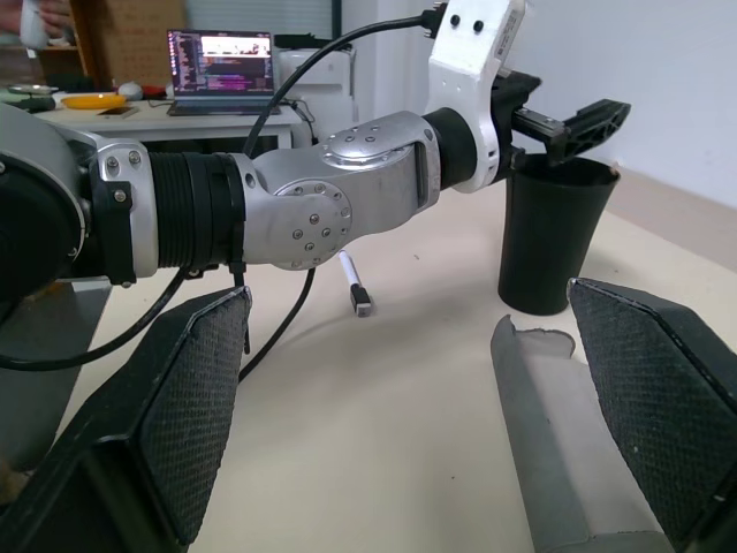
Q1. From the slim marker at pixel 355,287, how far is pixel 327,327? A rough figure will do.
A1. 53 mm

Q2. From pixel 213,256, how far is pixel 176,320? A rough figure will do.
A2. 155 mm

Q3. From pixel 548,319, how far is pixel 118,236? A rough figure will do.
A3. 315 mm

